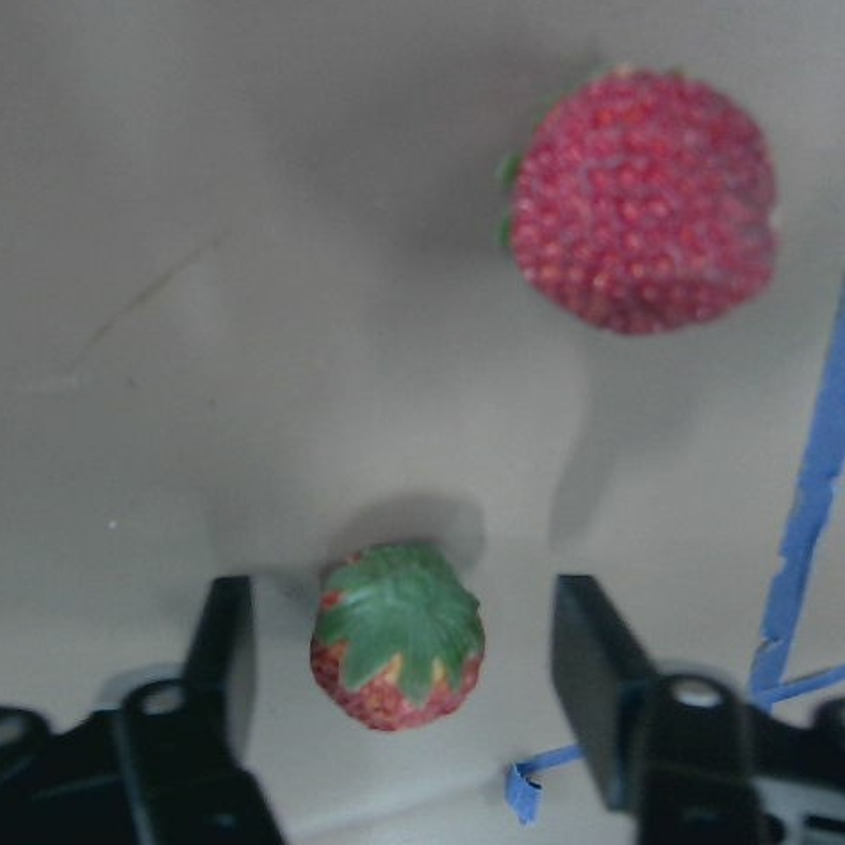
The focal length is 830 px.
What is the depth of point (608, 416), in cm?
14.4
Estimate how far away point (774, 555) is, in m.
0.183
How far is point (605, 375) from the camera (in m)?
0.137
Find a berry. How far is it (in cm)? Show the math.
Location: (642, 207)
Edge pixels: (514, 202), (774, 202)
Span in pixels = 774 - 514 = 260 px
Physical span ≈ 2.8 cm
Distance = focal length * physical span / span in pixels = 830 * 2.8 / 260 = 8.9 cm
